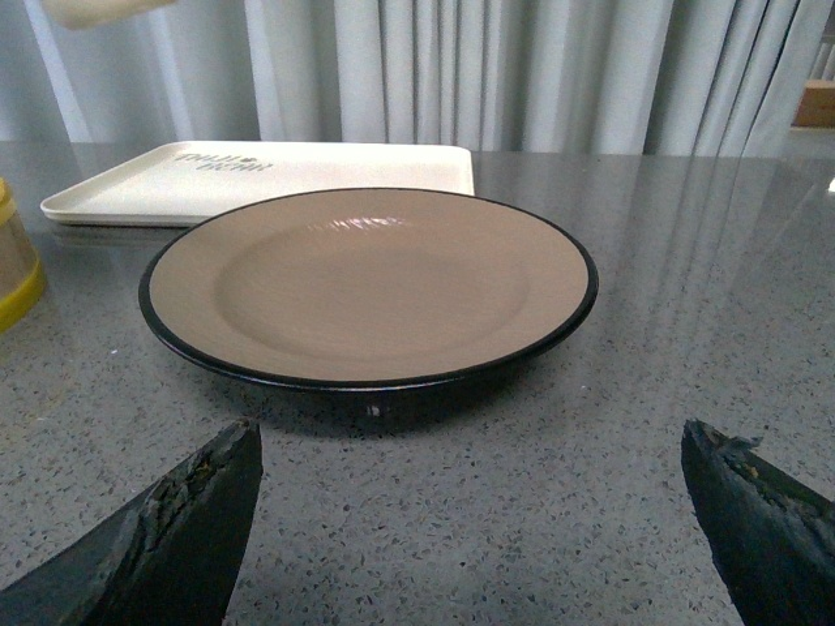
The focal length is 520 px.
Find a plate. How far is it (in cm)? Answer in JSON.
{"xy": [341, 290], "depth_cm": 30.6}
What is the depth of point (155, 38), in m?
0.645
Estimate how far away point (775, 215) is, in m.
0.485
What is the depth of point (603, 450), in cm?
21.9
